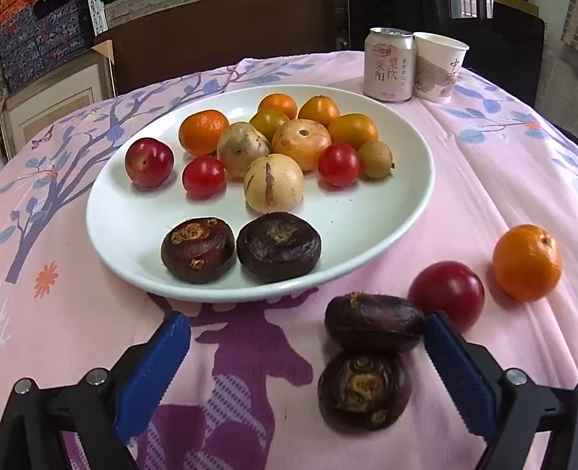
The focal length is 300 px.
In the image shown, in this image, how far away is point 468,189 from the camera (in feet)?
0.688

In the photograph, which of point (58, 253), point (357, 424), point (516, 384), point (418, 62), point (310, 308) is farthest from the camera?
point (418, 62)

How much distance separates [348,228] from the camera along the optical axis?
181mm

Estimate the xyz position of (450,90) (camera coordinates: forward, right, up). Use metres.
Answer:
(0.314, 0.208, 0.189)

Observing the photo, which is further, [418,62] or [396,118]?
[418,62]

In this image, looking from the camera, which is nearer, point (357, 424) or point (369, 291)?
point (357, 424)

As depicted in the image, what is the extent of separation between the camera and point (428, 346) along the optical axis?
105 mm

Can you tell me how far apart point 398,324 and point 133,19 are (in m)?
1.247

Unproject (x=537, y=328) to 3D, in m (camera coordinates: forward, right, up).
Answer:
(0.125, 0.146, -0.056)

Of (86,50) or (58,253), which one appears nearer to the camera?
(58,253)

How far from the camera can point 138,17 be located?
2.583ft

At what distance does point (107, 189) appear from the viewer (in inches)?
7.94

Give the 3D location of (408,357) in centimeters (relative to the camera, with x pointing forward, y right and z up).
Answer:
(13.0, 5.8, -6.1)

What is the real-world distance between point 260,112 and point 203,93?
0.655ft

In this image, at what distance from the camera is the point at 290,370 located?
0.132 meters

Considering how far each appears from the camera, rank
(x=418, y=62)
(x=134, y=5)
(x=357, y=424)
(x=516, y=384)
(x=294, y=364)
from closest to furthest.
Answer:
(x=516, y=384) < (x=357, y=424) < (x=294, y=364) < (x=418, y=62) < (x=134, y=5)

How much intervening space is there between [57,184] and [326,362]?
34.7 cm

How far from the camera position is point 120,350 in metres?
0.142

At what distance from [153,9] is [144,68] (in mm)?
242

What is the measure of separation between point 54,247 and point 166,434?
19.0 cm

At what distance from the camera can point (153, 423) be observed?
11.5cm

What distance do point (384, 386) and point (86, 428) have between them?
0.345 feet

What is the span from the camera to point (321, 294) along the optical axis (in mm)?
160
